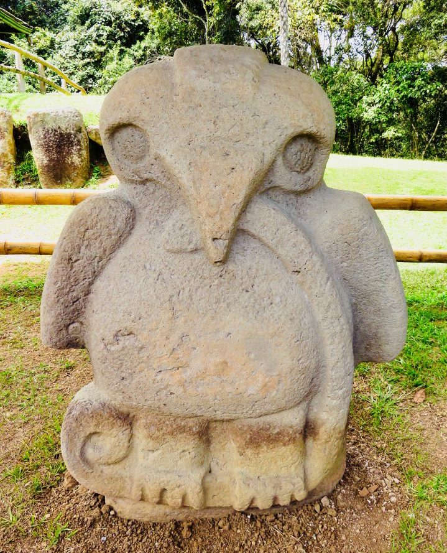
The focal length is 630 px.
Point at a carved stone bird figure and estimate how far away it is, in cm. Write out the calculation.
Position in the image: (216, 292)
Edges: (205, 515), (235, 49)
Span in the image = √((235 − 205)² + (515 − 49)²) = 467 px
Real span ≈ 138.0 cm
Depth = focal length × real span / span in the image = 630 × 138.0 / 467 = 186.2 cm
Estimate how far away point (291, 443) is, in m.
1.89
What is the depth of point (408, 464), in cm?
241.5
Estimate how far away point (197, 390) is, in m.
1.85
